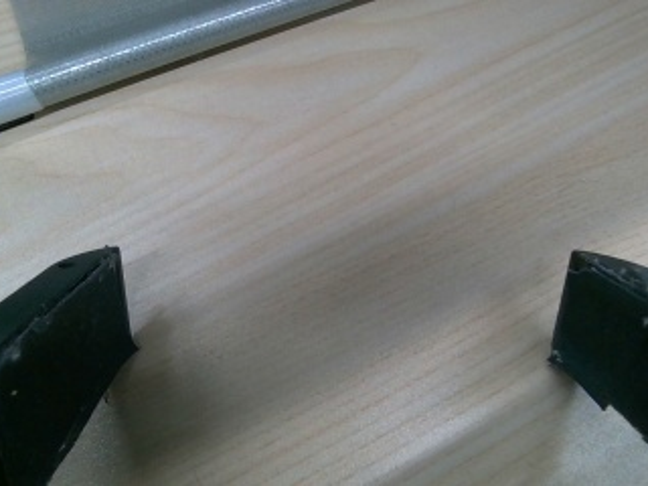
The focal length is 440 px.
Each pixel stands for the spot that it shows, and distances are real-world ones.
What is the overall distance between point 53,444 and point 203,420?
0.033 m

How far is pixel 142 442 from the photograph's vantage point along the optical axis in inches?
3.58

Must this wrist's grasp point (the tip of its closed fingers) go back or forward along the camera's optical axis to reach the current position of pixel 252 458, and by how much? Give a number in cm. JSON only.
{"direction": "back", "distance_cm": 2.3}

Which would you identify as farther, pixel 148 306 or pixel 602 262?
pixel 148 306

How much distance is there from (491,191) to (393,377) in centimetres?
5.8

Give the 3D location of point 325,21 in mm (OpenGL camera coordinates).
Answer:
(0, 74, -147)

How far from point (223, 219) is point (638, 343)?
0.294 feet

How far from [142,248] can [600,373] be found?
10.1 cm

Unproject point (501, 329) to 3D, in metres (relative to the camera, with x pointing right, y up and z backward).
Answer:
(0.042, -0.020, -0.106)

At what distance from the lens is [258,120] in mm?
128

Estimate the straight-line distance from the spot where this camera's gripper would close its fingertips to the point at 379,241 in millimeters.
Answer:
13

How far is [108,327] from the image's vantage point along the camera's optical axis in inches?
3.11

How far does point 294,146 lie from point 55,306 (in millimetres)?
77

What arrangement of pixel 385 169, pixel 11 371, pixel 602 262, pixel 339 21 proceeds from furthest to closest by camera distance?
pixel 339 21 → pixel 385 169 → pixel 602 262 → pixel 11 371

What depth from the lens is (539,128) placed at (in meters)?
0.132

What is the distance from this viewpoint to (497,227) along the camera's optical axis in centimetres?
11.7

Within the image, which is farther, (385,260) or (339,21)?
(339,21)

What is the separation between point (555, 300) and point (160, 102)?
0.121m

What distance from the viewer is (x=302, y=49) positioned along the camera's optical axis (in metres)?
0.141

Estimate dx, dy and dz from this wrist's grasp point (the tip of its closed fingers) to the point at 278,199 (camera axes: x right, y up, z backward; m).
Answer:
(-0.016, 0.019, -0.004)

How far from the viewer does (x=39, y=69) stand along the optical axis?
117 mm

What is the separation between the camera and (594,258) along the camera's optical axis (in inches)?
3.12

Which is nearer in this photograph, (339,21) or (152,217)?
(152,217)

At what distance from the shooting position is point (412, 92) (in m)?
0.136

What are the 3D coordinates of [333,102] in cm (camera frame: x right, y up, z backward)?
(0.3, 4.2, -13.3)

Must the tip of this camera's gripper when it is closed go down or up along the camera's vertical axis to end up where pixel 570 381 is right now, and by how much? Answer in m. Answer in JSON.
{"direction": "down", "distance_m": 0.024}

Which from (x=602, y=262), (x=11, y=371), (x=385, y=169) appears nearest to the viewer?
(x=11, y=371)
